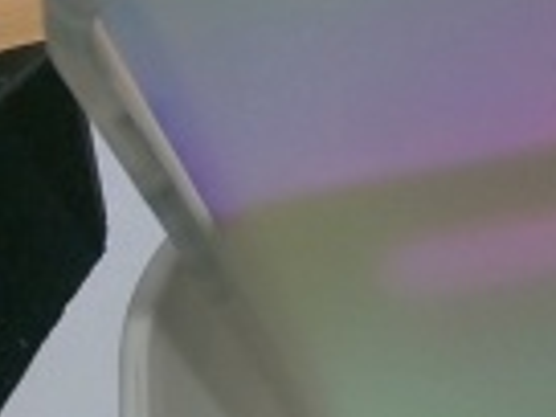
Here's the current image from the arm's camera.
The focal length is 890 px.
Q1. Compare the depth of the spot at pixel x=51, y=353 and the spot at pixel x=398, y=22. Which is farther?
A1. spot at pixel x=51, y=353

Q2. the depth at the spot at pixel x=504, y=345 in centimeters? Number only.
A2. 14.2

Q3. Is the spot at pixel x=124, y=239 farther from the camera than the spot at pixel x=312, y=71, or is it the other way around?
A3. spot at pixel x=124, y=239

